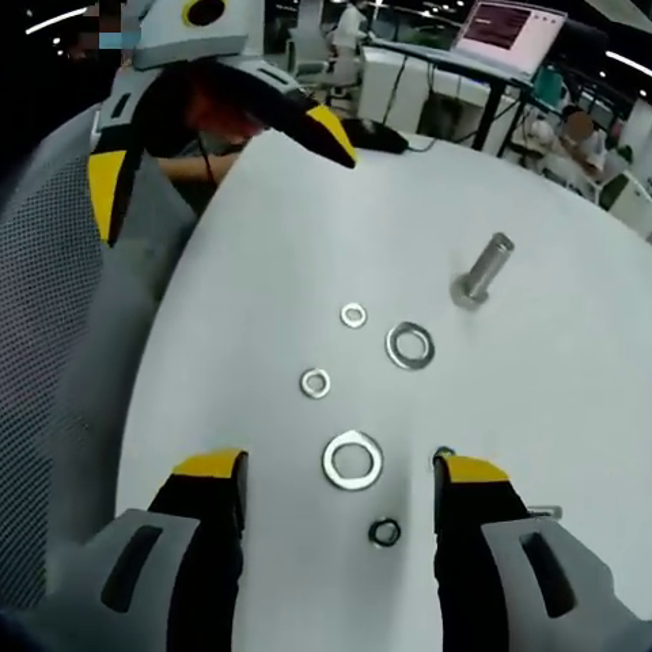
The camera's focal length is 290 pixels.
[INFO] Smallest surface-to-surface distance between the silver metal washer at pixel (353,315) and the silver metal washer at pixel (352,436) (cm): 7.2
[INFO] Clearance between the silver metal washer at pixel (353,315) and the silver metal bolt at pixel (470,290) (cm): 8.0
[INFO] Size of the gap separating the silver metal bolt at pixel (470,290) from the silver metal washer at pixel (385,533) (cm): 16.8
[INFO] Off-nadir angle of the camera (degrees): 31
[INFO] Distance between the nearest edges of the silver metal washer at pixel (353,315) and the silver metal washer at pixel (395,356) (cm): 1.8
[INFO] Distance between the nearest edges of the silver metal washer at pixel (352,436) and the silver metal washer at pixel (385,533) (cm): 2.0
